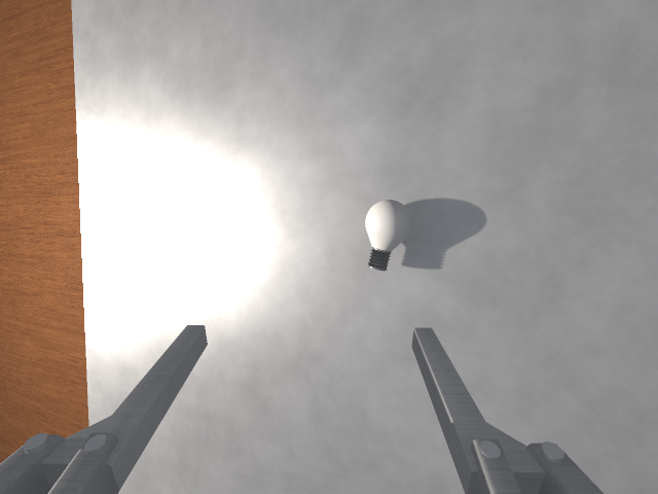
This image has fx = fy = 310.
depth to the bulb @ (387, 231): 9.5 inches
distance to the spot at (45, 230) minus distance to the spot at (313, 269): 56.4 inches
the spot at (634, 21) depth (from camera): 8.3 inches
